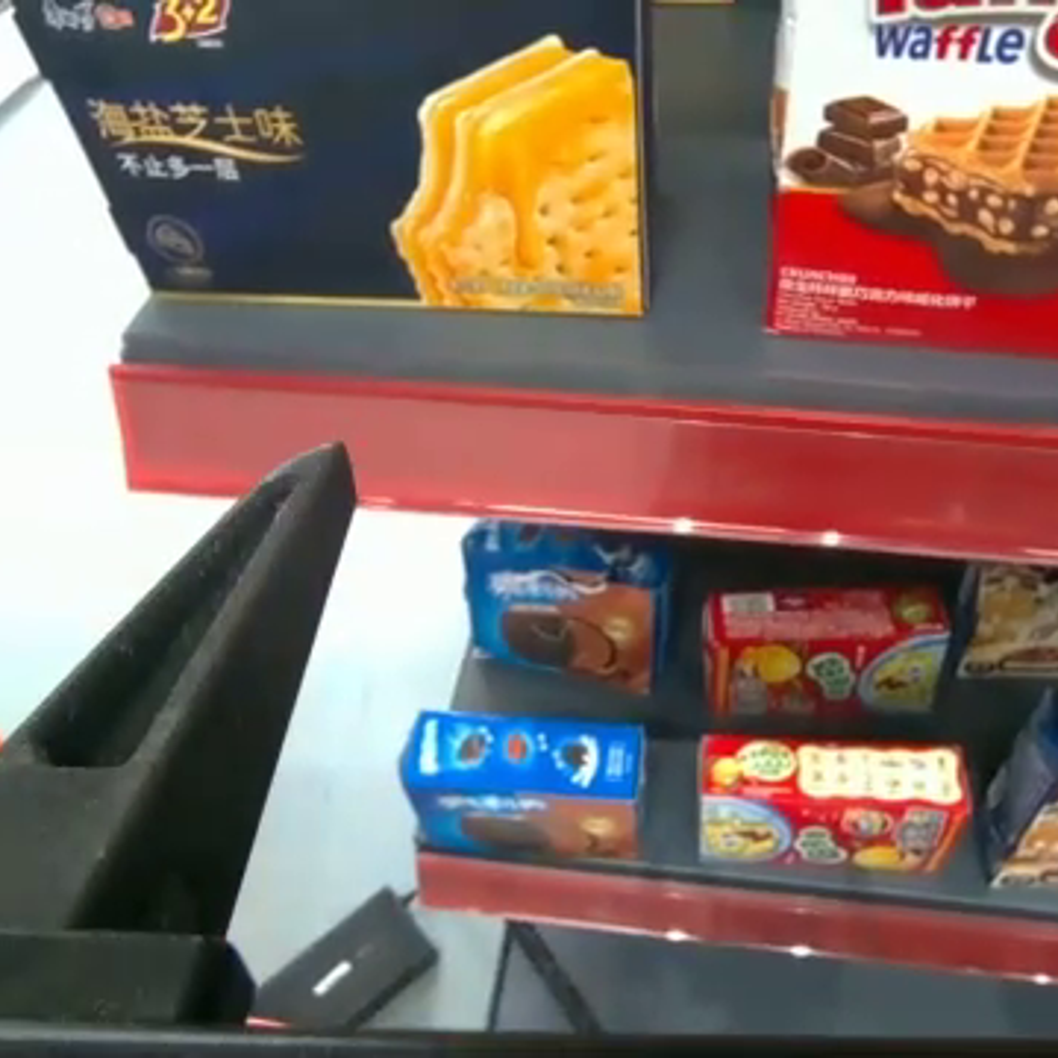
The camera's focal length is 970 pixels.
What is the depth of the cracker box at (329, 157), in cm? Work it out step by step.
Actual size: about 16.0 cm
Endpoints: (89, 157), (645, 157)
Apparent size = 645 - 89 = 556 px
Distance from the camera = focal length * actual size / apparent size = 970 * 16.0 / 556 = 27.9 cm
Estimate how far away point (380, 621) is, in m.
1.302
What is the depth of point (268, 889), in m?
1.087
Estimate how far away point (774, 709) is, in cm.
65.9
